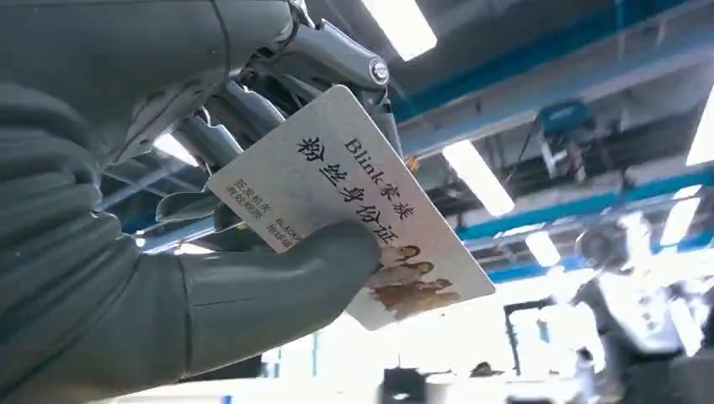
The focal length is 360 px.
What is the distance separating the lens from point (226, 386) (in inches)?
18.65
